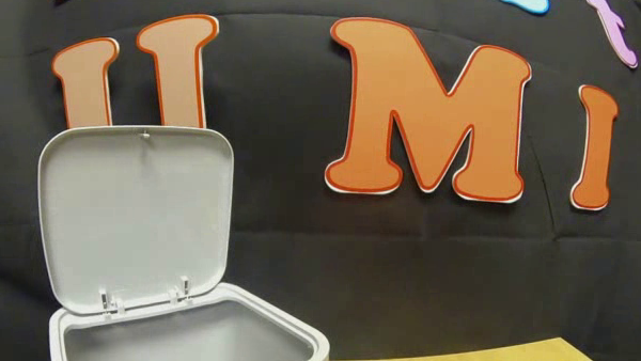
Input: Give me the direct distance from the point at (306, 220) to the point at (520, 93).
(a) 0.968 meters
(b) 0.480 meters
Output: b
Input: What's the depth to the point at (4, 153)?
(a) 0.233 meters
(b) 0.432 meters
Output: b
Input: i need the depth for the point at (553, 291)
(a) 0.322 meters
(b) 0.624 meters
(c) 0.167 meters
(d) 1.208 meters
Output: b
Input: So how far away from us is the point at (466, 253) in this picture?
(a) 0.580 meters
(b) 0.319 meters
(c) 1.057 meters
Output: a
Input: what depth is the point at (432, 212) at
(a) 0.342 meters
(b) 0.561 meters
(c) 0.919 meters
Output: b
